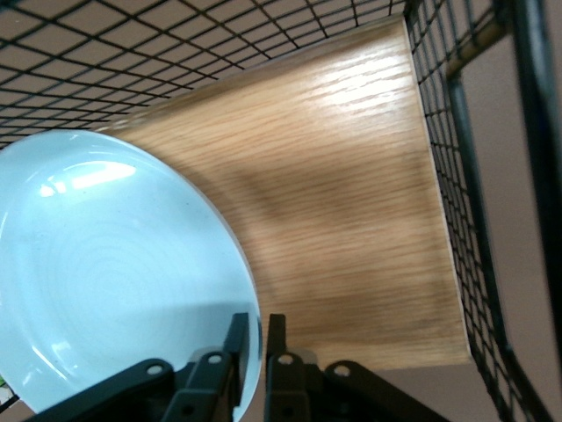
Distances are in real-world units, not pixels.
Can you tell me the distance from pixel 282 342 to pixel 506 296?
254 mm

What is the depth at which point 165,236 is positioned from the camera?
0.165 metres

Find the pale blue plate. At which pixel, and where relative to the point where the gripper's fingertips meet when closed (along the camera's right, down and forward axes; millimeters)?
[105, 272], offset (-86, -27, 21)

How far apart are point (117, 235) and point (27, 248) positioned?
63mm

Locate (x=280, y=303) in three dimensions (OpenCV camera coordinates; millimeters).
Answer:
(-1, 45, 169)

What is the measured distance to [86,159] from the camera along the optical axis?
0.161m

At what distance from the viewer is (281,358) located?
0.390 feet

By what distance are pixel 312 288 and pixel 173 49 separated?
11.8 cm

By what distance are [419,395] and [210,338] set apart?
26.7 centimetres

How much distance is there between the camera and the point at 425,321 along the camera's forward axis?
0.153 meters

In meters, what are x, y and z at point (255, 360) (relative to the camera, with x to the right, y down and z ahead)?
(-0.012, 0.065, 0.148)

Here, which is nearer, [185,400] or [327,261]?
[185,400]

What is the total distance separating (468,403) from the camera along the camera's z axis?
1.068 feet

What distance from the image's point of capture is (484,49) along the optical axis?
7.3cm

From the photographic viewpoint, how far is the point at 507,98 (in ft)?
0.861

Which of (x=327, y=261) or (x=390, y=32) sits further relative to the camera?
(x=327, y=261)

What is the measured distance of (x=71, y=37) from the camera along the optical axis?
159mm
